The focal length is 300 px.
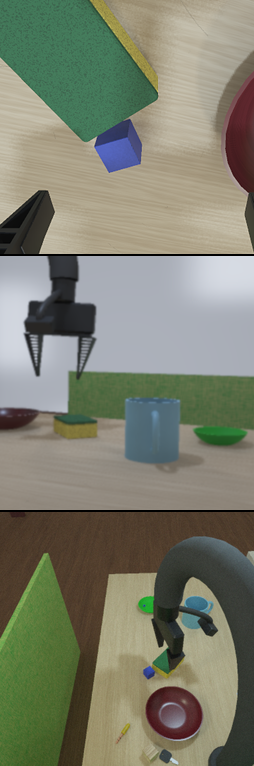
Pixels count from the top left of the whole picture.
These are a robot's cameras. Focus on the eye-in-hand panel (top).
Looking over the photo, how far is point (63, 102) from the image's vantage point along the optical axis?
0.19 meters

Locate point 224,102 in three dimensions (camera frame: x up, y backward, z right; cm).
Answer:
(1.9, -21.8, 7.4)

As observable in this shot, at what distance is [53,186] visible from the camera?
0.911ft

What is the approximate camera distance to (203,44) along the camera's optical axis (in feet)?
0.65

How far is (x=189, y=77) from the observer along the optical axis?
21.1 cm

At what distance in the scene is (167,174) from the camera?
0.26 m

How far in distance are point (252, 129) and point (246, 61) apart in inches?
2.10

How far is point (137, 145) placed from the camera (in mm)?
231

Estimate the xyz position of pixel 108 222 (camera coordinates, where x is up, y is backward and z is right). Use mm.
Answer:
(-94, -298, -18)

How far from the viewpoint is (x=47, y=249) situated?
32.7 centimetres

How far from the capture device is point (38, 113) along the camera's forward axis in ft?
0.78

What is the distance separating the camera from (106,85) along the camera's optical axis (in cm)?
18.3

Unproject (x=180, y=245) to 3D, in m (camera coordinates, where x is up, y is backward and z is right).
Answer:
(-0.125, -0.310, 0.056)
